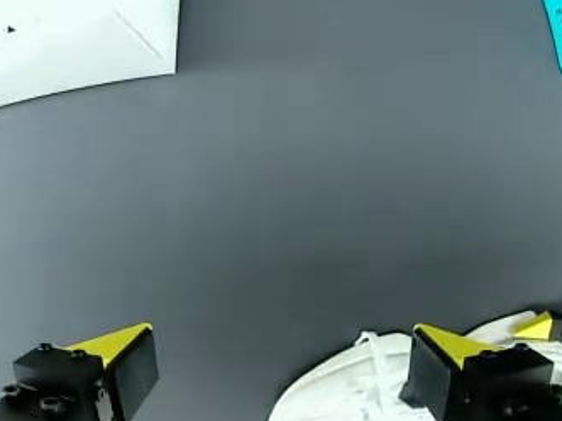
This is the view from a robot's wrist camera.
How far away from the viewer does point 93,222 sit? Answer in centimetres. about 30.9 cm
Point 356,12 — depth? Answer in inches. about 11.4 in
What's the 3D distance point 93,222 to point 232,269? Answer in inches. about 5.6 in
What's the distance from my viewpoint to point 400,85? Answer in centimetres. about 29.3 cm
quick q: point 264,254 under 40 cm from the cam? yes
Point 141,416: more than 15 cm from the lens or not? yes
